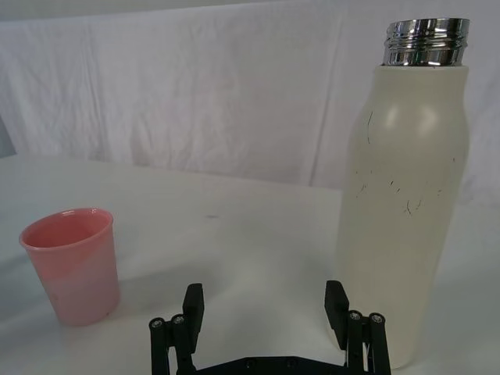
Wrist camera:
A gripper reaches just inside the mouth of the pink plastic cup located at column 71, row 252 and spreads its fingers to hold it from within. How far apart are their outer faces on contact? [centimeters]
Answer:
6
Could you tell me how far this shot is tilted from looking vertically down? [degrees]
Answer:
68
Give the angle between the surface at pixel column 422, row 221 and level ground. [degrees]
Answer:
88
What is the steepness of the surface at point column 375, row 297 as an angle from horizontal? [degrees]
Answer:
90
